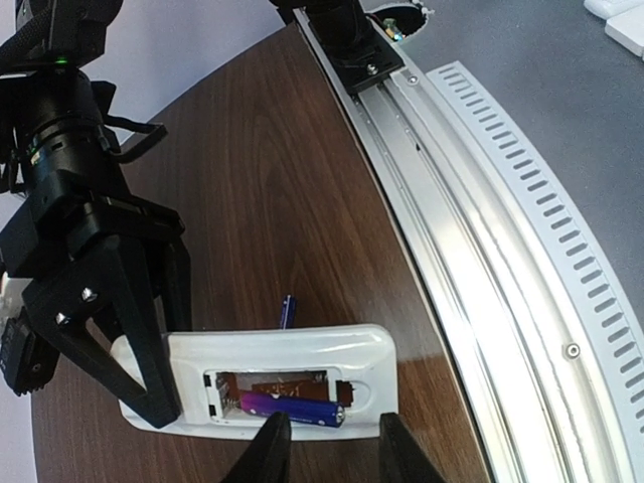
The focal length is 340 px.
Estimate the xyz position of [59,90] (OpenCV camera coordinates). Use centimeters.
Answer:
(-13.4, -8.0, 11.7)

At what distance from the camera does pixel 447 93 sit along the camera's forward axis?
0.282 metres

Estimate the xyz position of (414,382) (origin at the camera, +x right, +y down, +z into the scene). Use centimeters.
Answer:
(5.6, 8.8, 21.1)

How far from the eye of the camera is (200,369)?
0.408ft

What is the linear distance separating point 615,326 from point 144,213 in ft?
0.932

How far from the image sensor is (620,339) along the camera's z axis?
0.160 metres

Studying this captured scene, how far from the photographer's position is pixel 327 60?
0.373 m

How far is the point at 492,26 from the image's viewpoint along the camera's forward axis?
291 millimetres

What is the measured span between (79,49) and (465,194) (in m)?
0.267

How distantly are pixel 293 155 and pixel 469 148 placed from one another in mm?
171

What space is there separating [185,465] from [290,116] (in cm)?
37.7

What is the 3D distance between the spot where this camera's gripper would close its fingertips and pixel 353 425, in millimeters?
36

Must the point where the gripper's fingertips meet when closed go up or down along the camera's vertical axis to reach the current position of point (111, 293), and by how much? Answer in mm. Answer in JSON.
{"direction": "up", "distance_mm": 37}

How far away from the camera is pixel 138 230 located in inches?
5.09

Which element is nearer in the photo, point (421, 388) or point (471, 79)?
point (421, 388)

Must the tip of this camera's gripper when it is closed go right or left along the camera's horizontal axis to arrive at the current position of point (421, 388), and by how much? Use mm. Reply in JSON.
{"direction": "right", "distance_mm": 59}

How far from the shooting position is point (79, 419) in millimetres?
338

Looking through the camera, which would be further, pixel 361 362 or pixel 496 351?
pixel 496 351

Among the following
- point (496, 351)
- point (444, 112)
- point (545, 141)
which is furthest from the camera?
point (444, 112)

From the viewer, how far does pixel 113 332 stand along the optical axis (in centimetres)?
13.7

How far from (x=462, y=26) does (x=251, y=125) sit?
0.908 feet

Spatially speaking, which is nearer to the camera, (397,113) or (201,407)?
(201,407)

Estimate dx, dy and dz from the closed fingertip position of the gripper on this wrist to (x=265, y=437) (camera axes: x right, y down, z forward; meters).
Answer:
(-0.018, -0.006, -0.018)

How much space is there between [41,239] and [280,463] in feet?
0.365

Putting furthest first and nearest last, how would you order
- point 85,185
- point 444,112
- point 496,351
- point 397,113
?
point 397,113 → point 444,112 → point 496,351 → point 85,185

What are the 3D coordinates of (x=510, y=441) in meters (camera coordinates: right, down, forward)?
(0.114, 0.120, 0.170)

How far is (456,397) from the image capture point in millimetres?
196
